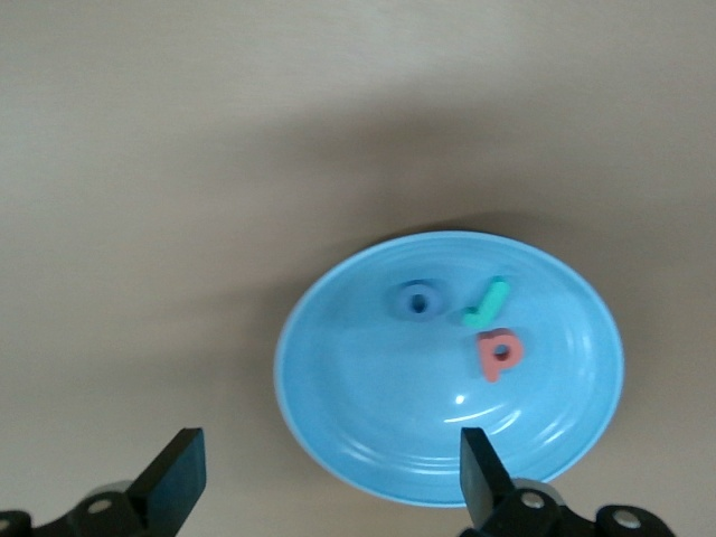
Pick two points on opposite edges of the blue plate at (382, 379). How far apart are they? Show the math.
Physical size ≈ 19.2 cm
Edges: (283, 414), (612, 318)
Size in pixels = √((612 - 283)² + (414 - 318)²) = 343 px
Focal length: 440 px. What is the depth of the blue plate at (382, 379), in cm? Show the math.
Distance = focal length × physical size / size in pixels = 440 × 19.2 / 343 = 24.6 cm
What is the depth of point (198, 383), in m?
0.290
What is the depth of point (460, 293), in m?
0.243
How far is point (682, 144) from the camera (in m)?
0.210
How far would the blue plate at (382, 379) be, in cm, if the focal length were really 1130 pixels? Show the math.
Distance = focal length × physical size / size in pixels = 1130 × 19.2 / 343 = 63.3 cm
